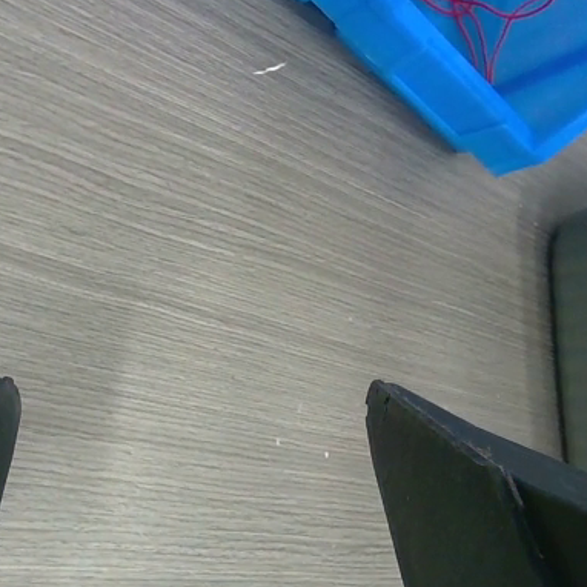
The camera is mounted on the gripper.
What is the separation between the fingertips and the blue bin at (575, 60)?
It measures 36 cm.
